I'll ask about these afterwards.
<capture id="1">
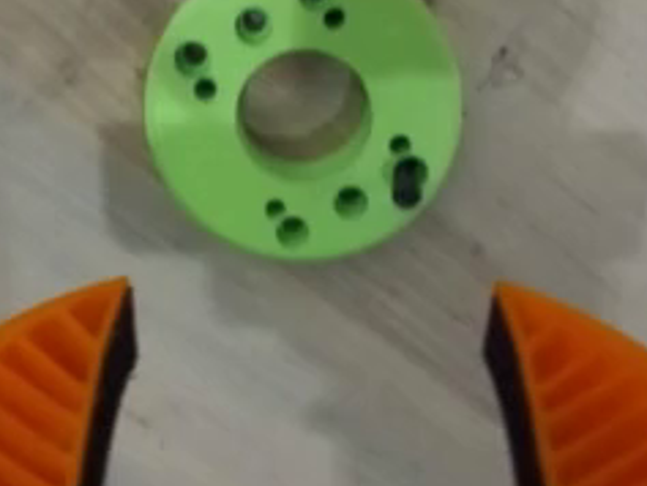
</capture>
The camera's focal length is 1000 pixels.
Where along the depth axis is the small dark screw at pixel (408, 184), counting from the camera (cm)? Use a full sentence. Relative to the camera, the small dark screw at pixel (408, 184) sits at a depth of 28.6 cm.
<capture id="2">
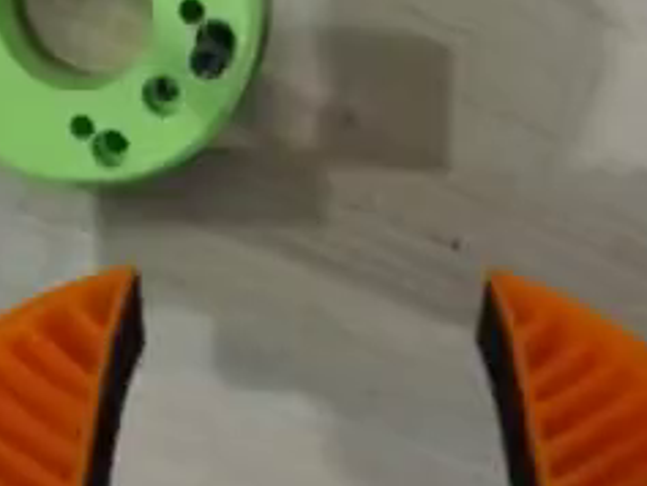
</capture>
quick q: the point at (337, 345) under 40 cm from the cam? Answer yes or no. yes
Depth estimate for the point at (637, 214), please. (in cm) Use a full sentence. The distance between the lens and the point at (637, 214) is 27.9 cm.
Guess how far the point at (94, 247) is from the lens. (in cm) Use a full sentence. From the lens, the point at (94, 247) is about 27.9 cm away.
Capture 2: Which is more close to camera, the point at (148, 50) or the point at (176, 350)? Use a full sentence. Of the point at (148, 50) and the point at (176, 350), the camera is closer to the point at (148, 50).
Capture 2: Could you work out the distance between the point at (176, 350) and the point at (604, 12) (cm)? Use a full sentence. The distance separating the point at (176, 350) and the point at (604, 12) is roughly 15.0 cm.
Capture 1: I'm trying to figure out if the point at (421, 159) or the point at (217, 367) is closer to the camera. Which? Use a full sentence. Between the point at (421, 159) and the point at (217, 367), the one more in the foreground is the point at (421, 159).
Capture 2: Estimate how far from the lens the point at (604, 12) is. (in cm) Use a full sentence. Measured from the camera, the point at (604, 12) is 25.9 cm away.
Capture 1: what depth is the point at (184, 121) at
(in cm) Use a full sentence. Measured from the camera, the point at (184, 121) is 27.7 cm away.
